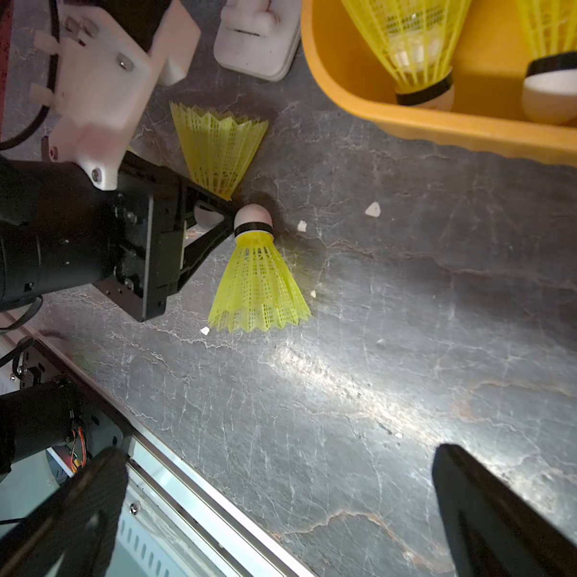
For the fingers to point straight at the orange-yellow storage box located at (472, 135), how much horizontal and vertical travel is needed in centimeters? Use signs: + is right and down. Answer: 6.8, -8.0
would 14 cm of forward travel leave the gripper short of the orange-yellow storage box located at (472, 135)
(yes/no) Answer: no
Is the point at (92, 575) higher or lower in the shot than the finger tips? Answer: lower
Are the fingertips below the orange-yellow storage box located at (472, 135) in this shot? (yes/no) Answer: yes
